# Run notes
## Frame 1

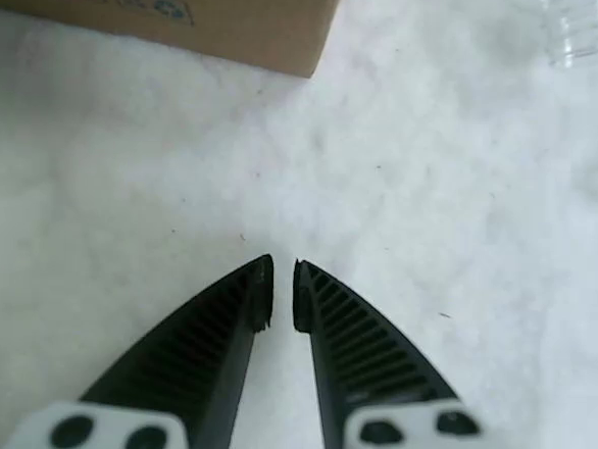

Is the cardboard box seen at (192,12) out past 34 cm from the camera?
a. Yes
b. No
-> b
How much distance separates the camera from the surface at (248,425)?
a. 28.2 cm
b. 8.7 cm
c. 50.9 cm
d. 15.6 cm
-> d
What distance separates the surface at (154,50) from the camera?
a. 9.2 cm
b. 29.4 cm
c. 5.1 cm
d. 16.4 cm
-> d
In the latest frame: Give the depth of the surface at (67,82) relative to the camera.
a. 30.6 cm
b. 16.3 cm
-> b
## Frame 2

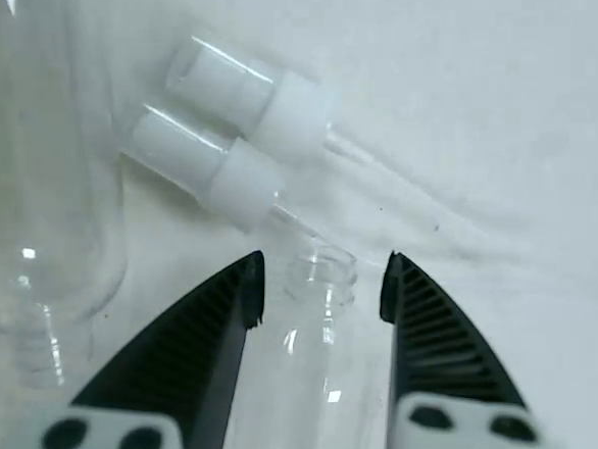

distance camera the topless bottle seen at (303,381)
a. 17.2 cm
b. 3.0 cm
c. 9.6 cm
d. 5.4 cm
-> a
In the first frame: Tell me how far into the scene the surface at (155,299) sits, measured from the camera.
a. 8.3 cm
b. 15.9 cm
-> b
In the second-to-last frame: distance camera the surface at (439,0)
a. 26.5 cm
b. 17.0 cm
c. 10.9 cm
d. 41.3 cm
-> b
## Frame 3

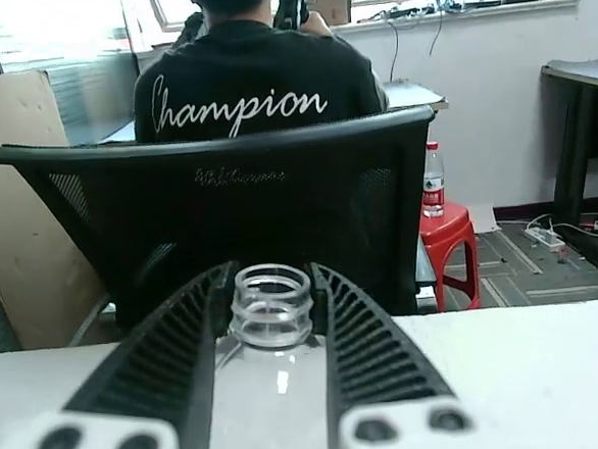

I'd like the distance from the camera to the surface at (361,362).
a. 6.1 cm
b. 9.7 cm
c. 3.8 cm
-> b
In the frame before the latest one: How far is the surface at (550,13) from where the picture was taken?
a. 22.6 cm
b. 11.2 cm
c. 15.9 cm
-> c
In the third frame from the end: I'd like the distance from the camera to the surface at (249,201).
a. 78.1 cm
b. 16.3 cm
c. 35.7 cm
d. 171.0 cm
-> b
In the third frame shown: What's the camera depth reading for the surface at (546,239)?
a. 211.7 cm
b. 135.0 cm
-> a
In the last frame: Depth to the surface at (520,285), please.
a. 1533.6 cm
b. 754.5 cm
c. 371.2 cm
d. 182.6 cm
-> d
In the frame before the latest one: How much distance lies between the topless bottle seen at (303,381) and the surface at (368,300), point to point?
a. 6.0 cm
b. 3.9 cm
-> b
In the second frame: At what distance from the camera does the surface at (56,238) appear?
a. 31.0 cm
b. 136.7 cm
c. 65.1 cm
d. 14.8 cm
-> d
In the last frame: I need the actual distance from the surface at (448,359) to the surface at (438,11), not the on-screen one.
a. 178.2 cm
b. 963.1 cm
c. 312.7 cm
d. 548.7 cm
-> a
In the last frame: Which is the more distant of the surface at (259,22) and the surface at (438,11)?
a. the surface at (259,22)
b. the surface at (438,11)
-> b
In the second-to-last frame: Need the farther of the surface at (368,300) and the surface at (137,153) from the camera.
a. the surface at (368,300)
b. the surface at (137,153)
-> a
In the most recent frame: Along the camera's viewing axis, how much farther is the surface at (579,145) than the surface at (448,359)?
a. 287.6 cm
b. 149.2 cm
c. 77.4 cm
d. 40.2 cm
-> b
